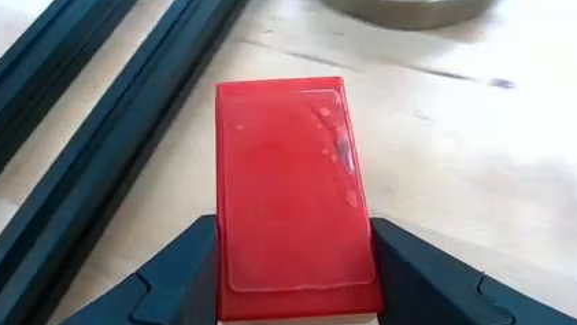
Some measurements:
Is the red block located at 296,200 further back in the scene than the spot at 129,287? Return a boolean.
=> True
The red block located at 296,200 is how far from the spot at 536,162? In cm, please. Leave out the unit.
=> 10.6
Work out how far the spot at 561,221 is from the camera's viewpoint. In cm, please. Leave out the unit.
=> 15.2
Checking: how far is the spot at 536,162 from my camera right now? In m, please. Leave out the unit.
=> 0.163
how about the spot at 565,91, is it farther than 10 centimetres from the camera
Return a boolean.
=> True
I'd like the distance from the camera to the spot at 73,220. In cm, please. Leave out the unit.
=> 13.7
